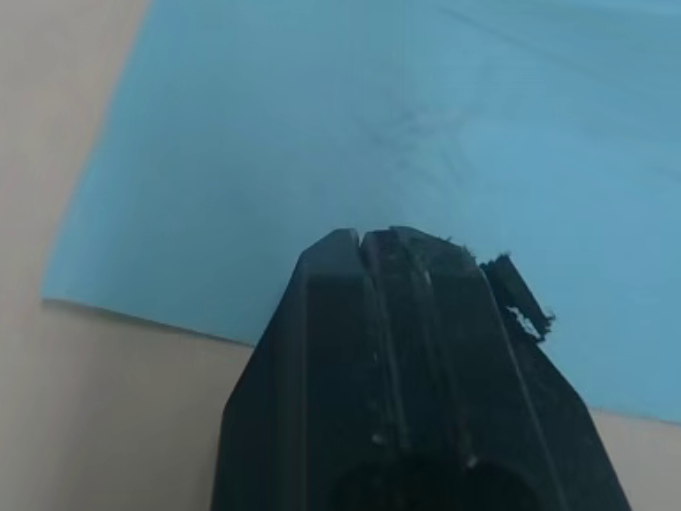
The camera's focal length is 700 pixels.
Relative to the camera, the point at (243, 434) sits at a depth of 0.064 m.
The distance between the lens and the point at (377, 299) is 0.069 m.
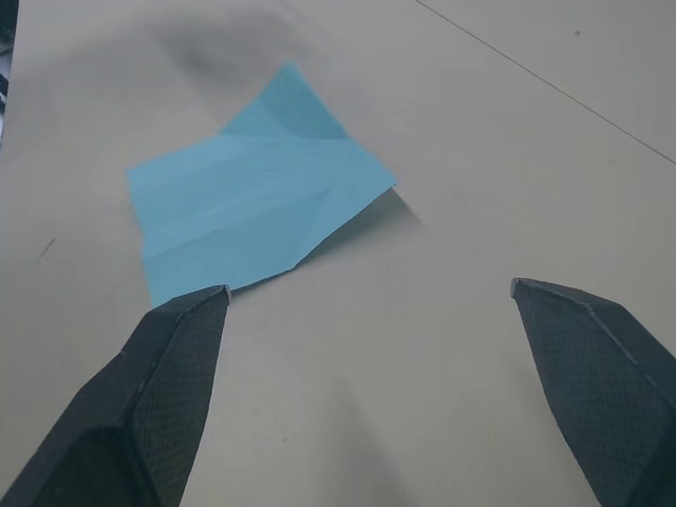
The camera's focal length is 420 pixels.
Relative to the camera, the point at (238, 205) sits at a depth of 0.224 m.
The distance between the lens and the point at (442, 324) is 0.172 m.
